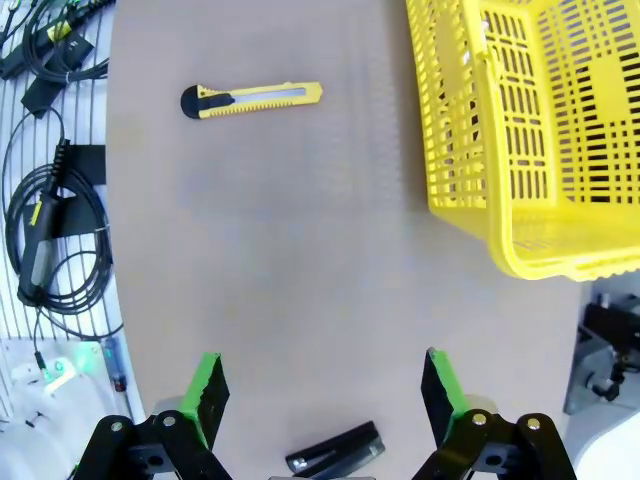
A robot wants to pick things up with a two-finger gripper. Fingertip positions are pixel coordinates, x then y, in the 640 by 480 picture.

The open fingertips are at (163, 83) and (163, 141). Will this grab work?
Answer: No

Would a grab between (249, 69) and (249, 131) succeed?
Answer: Yes

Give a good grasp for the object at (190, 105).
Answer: [[240, 135], [250, 67]]

